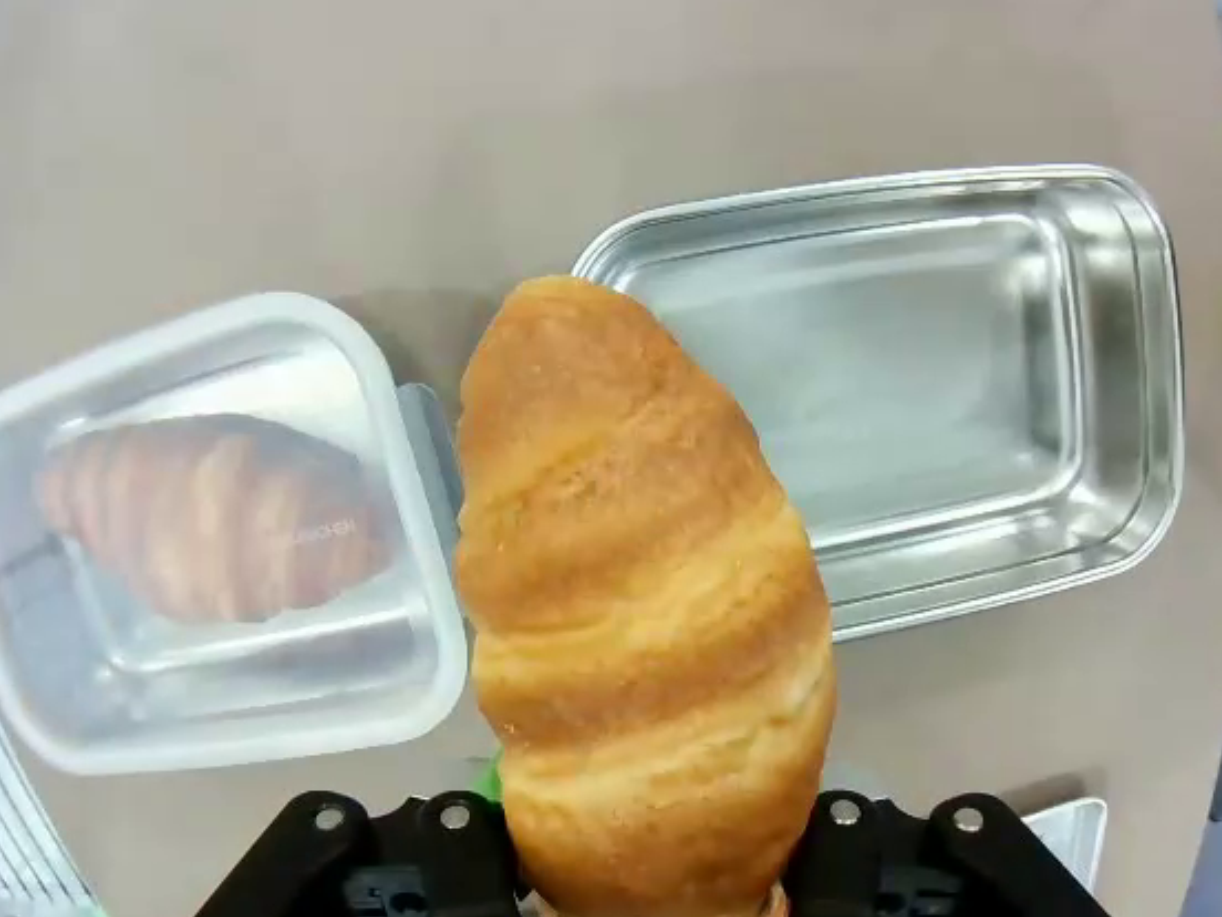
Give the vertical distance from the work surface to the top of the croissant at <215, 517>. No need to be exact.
41 millimeters
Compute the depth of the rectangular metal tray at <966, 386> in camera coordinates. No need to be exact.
264 millimeters
